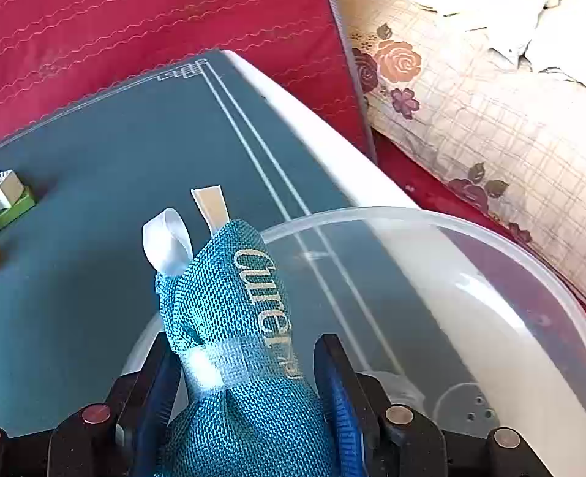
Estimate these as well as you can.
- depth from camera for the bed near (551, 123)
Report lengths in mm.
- Along the camera's viewing axis, the bed near (551, 123) is 654 millimetres out.
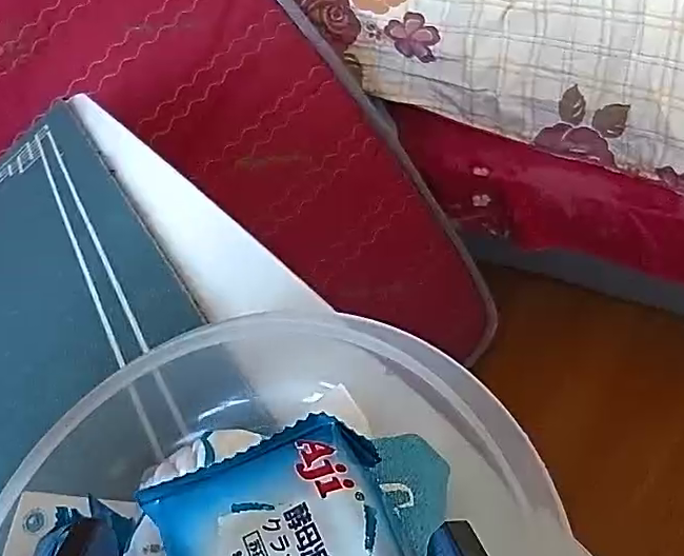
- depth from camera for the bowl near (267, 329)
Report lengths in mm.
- Along the camera's viewing axis, the bowl near (267, 329) is 231 millimetres out.
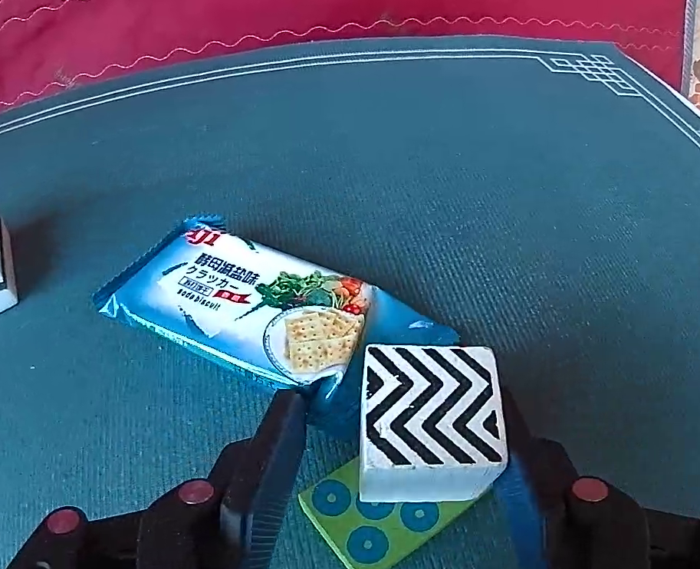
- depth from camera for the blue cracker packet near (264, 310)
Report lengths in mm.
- Along the camera's viewing axis, the blue cracker packet near (264, 310) is 138 millimetres out.
